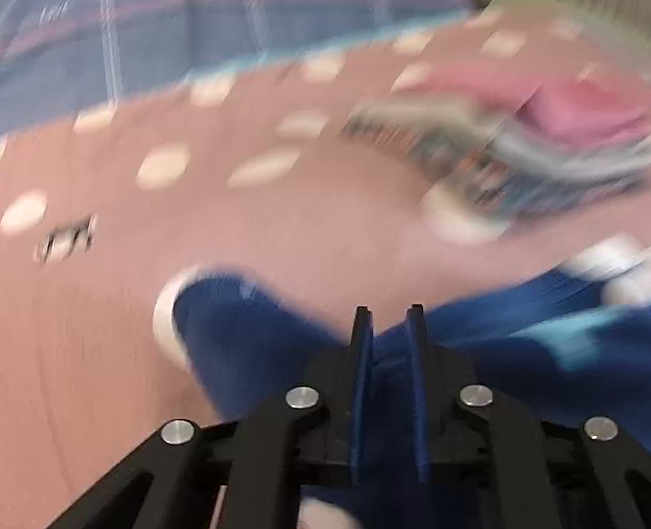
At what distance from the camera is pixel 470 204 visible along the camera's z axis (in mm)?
296

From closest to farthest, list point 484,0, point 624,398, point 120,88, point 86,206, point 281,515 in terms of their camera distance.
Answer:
1. point 281,515
2. point 624,398
3. point 86,206
4. point 120,88
5. point 484,0

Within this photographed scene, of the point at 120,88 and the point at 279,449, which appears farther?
the point at 120,88

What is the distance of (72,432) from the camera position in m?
0.176

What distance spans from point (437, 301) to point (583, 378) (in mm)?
126

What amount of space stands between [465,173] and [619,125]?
0.535ft

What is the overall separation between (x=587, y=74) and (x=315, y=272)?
61.6 centimetres

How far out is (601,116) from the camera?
10.81 inches

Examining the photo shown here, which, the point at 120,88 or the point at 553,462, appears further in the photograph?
the point at 120,88

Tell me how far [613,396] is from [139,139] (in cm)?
55.9

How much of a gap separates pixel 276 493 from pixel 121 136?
54.9cm

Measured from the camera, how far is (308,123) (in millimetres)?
531

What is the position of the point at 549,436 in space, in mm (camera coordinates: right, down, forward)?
(45, 38, 70)

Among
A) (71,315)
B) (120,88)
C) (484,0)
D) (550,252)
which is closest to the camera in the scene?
(71,315)

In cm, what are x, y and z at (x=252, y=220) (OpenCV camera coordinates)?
(-5.3, -3.1, 29.1)

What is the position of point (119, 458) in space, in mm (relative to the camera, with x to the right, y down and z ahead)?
(-107, 99, 169)

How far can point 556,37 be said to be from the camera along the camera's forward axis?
1.977 ft

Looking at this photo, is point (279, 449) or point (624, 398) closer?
point (279, 449)

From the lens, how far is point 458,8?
2.952 ft

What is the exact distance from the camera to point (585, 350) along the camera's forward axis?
0.402 feet

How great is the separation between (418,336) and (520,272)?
0.181 m

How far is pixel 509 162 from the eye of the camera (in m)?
0.258

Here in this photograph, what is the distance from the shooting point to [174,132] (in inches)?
19.92
